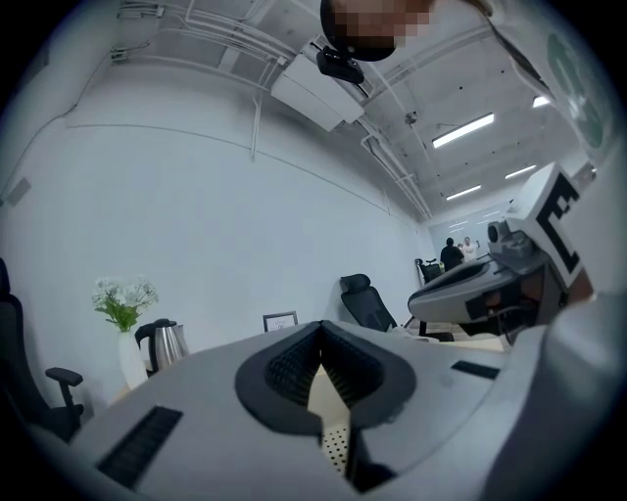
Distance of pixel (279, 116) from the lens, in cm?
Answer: Approximately 134.0 centimetres.
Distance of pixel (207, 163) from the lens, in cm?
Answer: Approximately 76.6 centimetres.
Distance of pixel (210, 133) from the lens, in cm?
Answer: Approximately 79.7 centimetres.
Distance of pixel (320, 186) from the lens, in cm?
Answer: Approximately 146.2 centimetres.
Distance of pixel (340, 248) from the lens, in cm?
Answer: Approximately 141.4 centimetres.
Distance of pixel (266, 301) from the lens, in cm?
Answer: Approximately 84.6 centimetres.
